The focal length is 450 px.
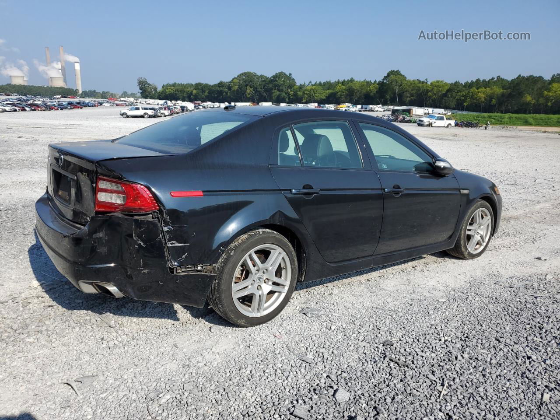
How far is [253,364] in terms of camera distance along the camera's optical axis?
2.91 m

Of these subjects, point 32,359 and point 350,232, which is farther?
point 350,232

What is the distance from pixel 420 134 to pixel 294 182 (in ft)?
117

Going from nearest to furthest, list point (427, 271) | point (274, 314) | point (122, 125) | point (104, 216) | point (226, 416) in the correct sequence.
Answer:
point (226, 416) → point (104, 216) → point (274, 314) → point (427, 271) → point (122, 125)

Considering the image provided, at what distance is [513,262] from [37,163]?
36.3 ft

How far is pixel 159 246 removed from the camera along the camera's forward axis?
2877mm

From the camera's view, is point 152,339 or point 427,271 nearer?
point 152,339

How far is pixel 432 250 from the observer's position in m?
4.62

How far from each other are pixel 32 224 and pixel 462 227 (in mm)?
5242

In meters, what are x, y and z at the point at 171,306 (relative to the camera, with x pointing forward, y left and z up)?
(3.71, 0.89, -0.79)

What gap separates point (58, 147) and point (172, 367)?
1911 millimetres

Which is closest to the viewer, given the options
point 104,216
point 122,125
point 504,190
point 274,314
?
point 104,216

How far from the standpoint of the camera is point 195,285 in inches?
120

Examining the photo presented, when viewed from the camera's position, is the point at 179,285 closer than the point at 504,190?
Yes

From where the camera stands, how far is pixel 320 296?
402 cm

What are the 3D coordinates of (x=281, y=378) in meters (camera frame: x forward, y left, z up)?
(2.78, -0.01, -1.04)

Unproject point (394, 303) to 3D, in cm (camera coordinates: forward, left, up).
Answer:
(391, -100, -81)

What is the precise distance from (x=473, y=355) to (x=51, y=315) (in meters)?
3.07

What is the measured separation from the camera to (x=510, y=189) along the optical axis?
1033cm

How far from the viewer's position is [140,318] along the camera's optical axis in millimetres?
3461

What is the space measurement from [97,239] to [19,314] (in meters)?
1.11

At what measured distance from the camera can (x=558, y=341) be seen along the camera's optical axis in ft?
10.9

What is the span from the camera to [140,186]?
111 inches
